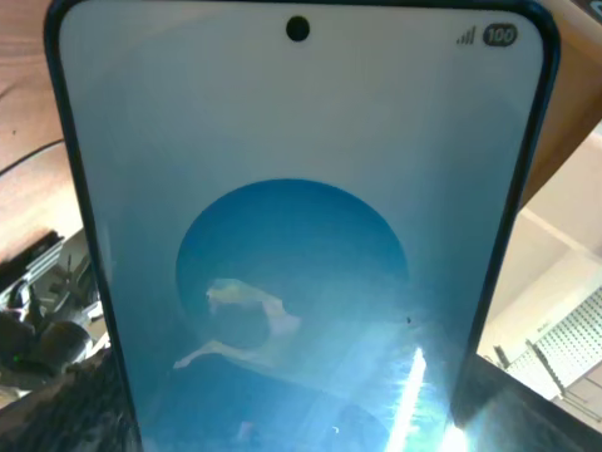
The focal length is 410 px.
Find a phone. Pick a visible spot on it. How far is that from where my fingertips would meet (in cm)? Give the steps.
Where the fingertips would meet: at (299, 371), depth ≈ 9.5 cm
Phone: at (300, 136), depth ≈ 6.6 cm
Forward = object depth − fingertip depth = 6.6 − 9.5 = -2.9 cm
Right of the fingertips ≈ 0.1 cm
Down from the fingertips ≈ -4.8 cm
Distance = √(forward² + right² + down²) = √((-2.9)² + 0.1² + (-4.8)²) = 5.6 cm
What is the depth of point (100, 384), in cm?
7.7
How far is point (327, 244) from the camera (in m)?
0.075
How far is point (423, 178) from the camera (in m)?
0.069
